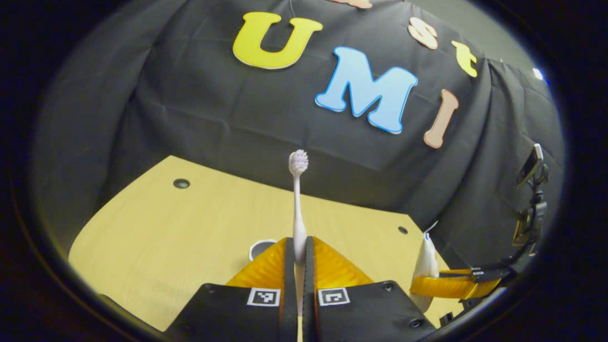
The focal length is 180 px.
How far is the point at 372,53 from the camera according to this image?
594 millimetres

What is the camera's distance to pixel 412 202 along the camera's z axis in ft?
2.794

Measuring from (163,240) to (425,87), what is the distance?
47.93 inches

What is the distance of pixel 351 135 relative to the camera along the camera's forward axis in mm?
755

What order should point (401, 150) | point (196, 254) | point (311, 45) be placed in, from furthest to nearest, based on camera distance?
point (401, 150), point (311, 45), point (196, 254)

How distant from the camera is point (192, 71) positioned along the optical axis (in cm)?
59.0

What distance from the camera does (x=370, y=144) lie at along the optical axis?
778mm

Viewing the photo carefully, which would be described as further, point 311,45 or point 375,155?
point 375,155

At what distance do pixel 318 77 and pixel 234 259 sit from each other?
78.1cm

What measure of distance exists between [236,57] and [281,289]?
0.866 metres

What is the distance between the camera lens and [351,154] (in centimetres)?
79.3

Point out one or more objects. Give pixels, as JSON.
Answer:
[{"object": "toothbrush", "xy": [298, 193]}]

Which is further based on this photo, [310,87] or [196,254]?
[310,87]

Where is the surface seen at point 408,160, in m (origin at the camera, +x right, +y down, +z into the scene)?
(0.531, -0.055, 0.798)

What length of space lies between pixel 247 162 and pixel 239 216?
35.2cm

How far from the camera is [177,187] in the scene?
51.3 cm

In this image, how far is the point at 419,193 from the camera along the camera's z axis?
2.685 ft

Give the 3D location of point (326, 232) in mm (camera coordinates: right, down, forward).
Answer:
(80, 247, 597)
